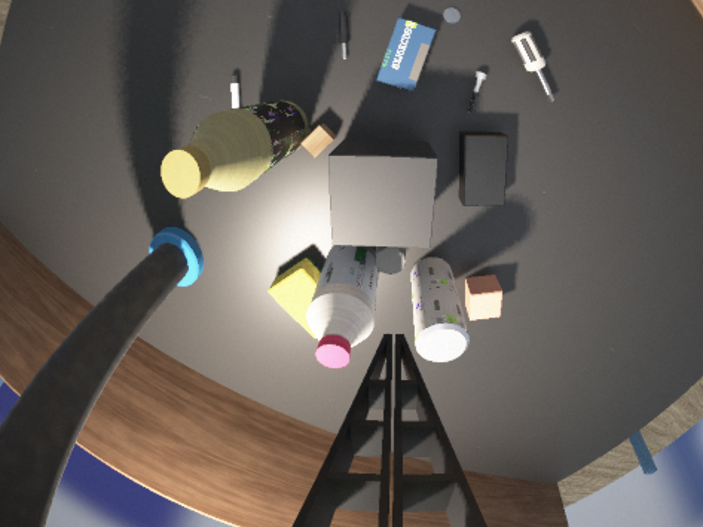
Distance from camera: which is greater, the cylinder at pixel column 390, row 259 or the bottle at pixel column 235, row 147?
the cylinder

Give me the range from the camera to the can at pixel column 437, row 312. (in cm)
Looks like 30.5cm.

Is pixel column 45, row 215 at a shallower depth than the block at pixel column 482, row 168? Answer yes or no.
No.

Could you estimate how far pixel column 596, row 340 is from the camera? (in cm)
Estimated at 44.4cm.

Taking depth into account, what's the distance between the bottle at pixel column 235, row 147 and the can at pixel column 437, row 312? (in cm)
Close to 22.8cm.

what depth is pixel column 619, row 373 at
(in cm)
Roughly 48.3cm.

